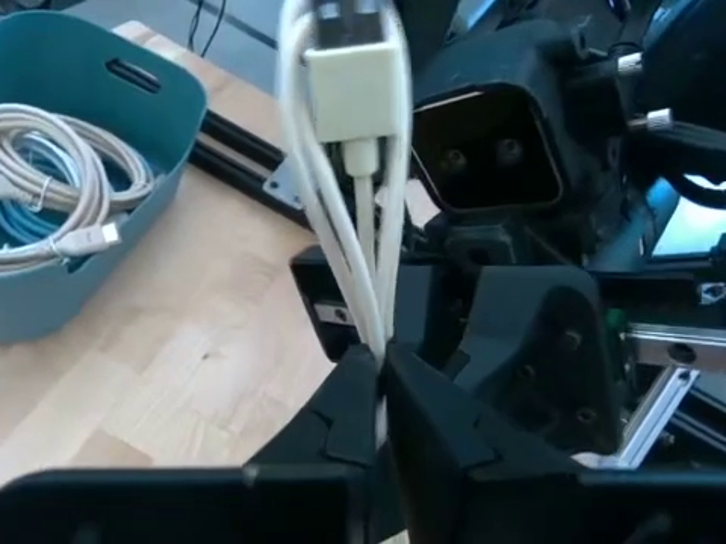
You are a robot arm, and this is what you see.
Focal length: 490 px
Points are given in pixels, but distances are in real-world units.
How far are point x=121, y=79 and point x=182, y=83 from each other? Roughly is fine. 7 cm
What's the camera depth reading for point x=375, y=179? Roughly is fine. 10 cm
Could you work out the distance between point x=173, y=461 and point x=375, y=179? Roughly is fine. 34 cm
Compute the depth of point x=61, y=112 in camera coordinates. Roughly is fine. 47 cm
Estimate the distance that separates point x=61, y=112 and point x=374, y=55. Roughly is fine. 50 cm
I want to know how far point x=534, y=213 is from the camera. Roughly is fine. 16 cm
Range to point x=374, y=55? Roughly is fine. 9 cm
i need the depth for point x=121, y=79
Roughly is fine. 46 cm
